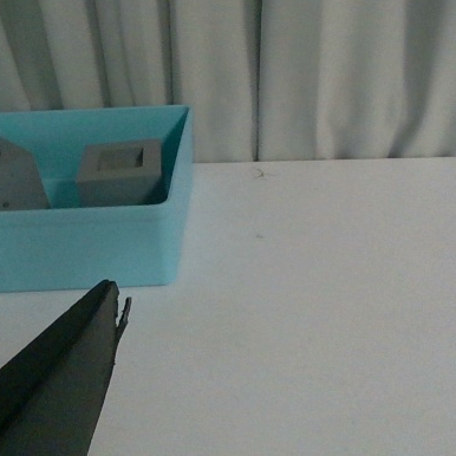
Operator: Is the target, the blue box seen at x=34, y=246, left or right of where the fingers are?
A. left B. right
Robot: A.
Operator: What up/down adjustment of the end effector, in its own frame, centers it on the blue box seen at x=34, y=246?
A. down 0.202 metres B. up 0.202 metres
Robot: A.
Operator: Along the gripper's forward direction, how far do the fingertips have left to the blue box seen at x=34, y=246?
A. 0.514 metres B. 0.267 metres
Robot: B.
